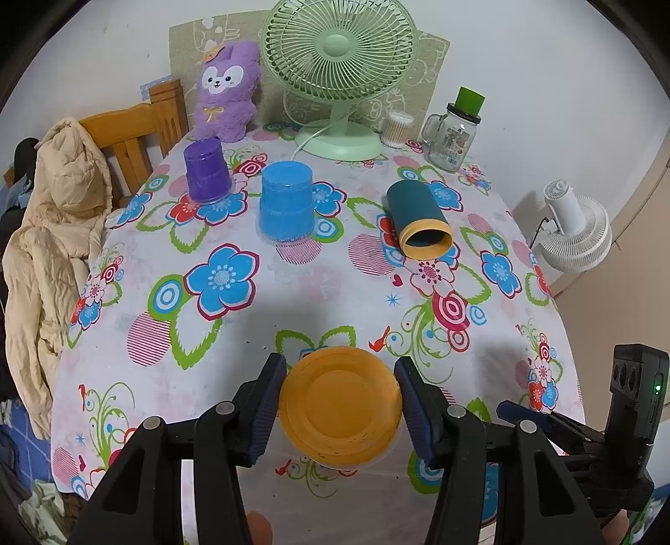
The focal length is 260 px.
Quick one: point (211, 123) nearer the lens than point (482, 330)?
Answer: No.
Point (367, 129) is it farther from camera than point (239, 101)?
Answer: Yes.
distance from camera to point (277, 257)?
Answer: 28.2 cm.
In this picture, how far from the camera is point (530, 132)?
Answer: 46.1 cm.
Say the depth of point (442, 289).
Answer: 29.2 cm.
